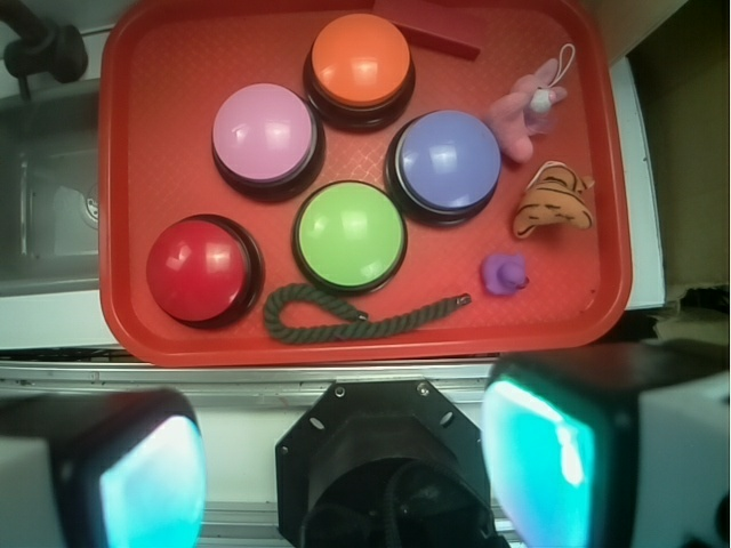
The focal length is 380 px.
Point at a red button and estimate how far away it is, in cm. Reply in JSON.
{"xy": [195, 267], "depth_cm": 25.9}
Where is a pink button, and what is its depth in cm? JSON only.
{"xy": [263, 133], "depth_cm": 26.4}
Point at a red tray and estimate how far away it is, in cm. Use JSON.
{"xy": [126, 206], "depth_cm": 29.0}
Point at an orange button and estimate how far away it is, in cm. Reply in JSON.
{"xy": [359, 58], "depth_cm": 26.5}
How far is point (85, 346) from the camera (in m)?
0.286
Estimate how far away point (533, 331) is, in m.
0.287
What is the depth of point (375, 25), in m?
0.267
